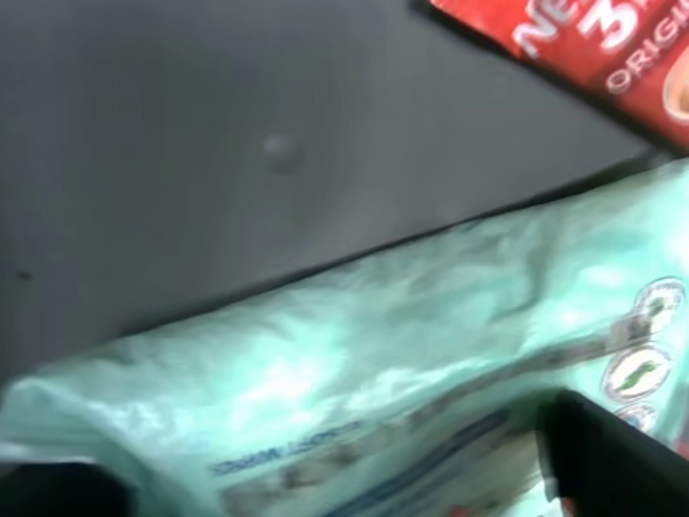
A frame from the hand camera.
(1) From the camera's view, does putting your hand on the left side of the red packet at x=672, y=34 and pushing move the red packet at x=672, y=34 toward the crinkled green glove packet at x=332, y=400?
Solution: no
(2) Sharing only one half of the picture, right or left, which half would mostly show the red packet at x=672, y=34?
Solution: right
